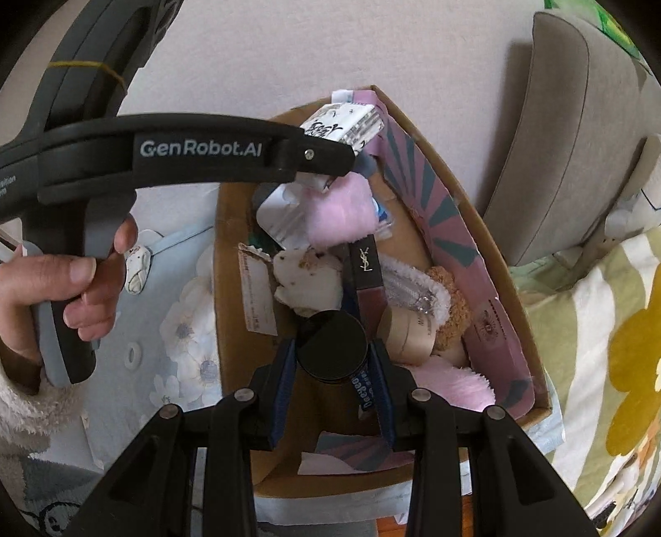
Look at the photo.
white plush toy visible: yep
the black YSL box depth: 0.170 m
